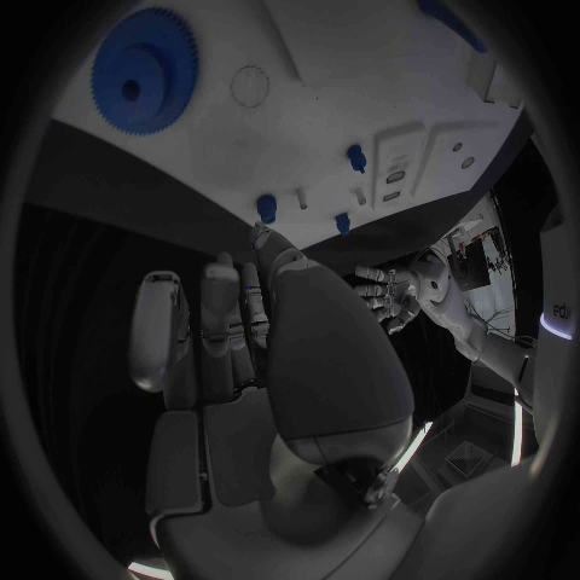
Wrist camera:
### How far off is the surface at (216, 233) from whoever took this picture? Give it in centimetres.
21.8 cm

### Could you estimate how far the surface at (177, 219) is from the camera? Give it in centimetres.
16.4 cm

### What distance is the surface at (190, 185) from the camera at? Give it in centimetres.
12.7 cm

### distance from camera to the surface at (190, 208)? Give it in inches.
6.1 in

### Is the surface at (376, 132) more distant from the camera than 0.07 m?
yes

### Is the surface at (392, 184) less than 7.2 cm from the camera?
no

